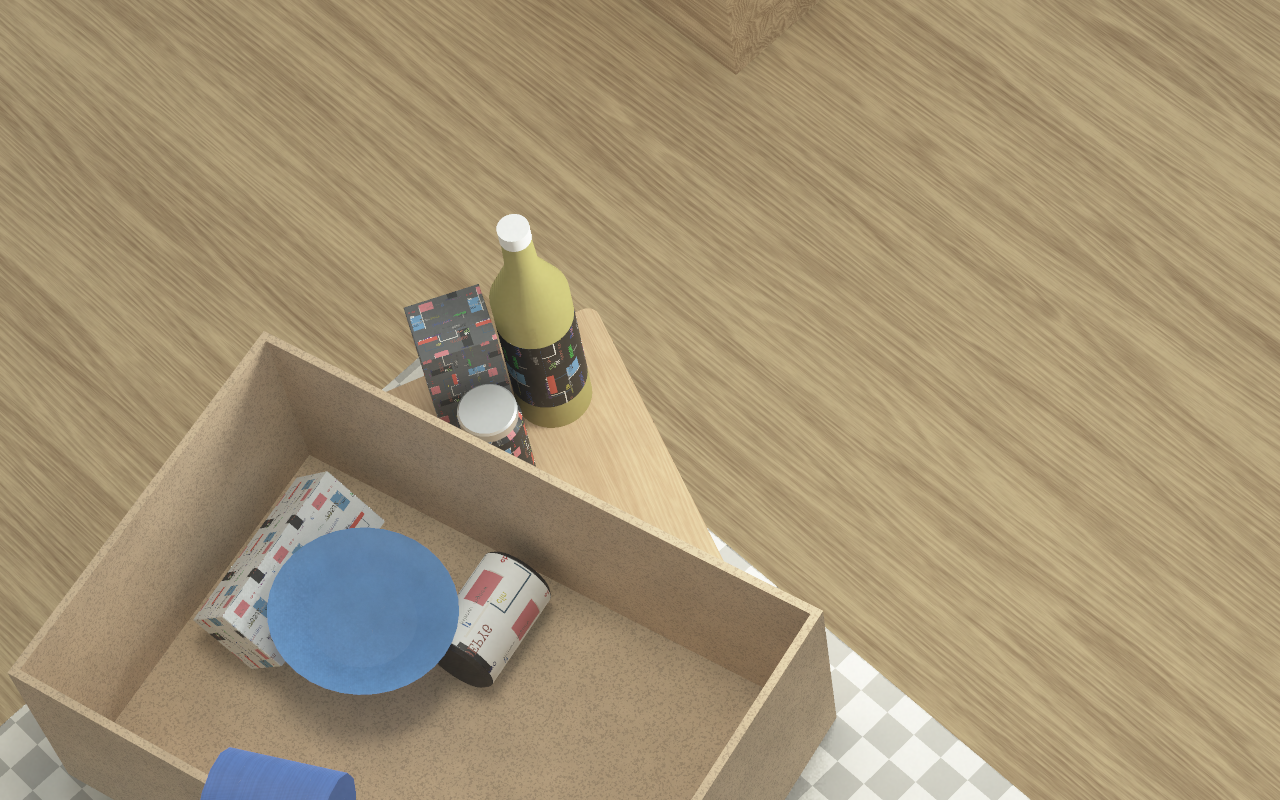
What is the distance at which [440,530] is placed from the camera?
129.86 inches

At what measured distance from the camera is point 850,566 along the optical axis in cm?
406.0

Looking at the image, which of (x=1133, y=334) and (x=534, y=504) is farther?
(x=1133, y=334)

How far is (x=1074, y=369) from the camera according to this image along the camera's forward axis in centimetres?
416.3

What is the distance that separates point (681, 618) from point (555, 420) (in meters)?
0.283

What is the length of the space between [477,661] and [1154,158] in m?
1.502

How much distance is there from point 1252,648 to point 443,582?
1180 millimetres

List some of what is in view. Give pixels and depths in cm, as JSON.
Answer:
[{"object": "box", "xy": [456, 347], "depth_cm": 318.7}, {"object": "can", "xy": [494, 617], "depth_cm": 316.6}]

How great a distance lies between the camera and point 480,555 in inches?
129.15

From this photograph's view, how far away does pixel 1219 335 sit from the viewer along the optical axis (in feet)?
13.670

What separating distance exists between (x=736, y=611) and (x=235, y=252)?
1494mm

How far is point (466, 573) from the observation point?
327.2 centimetres

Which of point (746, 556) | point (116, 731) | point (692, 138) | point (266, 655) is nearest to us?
point (116, 731)

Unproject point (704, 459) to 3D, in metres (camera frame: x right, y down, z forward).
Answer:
(0.078, 0.072, 4.154)

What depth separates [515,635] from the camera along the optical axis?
125.19 inches

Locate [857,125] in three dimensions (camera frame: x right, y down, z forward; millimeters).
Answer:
(278, -351, 4376)

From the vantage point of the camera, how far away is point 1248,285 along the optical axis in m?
4.198

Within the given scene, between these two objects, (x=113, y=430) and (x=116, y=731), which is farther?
(x=113, y=430)
